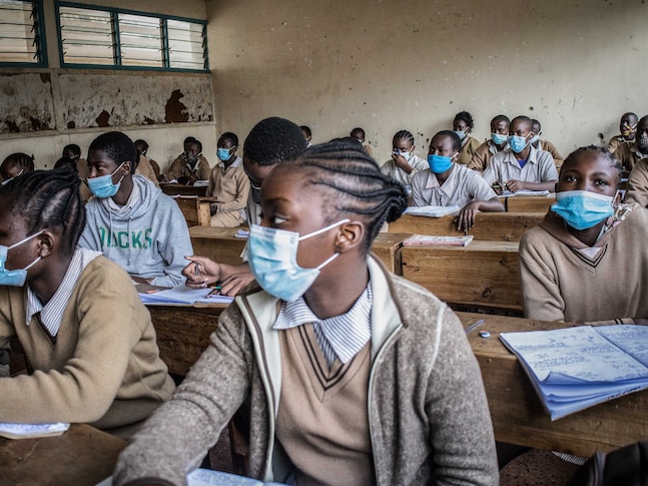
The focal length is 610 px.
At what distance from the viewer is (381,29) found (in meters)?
9.10

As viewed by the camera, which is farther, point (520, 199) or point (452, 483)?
point (520, 199)

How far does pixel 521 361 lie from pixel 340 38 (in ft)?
29.0

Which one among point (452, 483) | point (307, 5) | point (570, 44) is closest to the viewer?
point (452, 483)

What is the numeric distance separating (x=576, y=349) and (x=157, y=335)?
136 centimetres

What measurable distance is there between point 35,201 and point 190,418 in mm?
749

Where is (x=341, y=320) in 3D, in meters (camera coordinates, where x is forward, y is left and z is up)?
(1.13, -0.03, -0.14)

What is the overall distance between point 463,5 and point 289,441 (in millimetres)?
8407

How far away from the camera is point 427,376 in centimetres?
103

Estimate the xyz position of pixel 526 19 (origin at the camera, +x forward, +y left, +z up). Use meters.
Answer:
(8.15, -2.66, 2.95)

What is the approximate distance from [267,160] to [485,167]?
4.51 meters

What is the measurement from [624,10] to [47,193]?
8.09 meters

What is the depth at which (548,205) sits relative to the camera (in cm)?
402

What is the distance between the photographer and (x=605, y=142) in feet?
26.4

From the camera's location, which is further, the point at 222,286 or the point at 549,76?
the point at 549,76

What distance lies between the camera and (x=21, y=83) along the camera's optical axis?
7.85 m

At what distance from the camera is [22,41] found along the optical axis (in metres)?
7.92

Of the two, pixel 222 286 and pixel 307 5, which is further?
pixel 307 5

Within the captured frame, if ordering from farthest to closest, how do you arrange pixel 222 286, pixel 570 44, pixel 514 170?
pixel 570 44 → pixel 514 170 → pixel 222 286

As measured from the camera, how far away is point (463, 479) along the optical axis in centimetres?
105

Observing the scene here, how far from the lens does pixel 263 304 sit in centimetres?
117

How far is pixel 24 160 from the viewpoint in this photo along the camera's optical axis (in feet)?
18.5

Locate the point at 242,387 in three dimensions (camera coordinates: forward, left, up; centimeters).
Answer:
(116, 16, -28)
